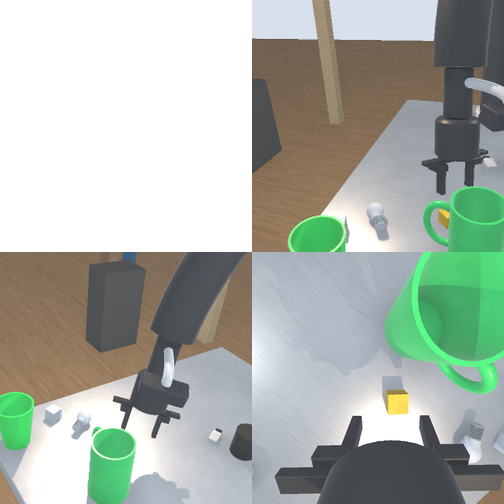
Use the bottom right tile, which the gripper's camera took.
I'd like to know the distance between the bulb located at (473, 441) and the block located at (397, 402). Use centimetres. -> 10.7
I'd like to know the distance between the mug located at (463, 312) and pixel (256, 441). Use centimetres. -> 24.0
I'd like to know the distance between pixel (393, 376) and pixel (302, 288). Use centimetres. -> 12.6
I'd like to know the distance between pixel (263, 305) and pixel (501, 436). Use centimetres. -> 31.4
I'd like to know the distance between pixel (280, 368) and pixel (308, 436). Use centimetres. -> 7.8
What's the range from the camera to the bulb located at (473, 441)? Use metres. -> 0.180
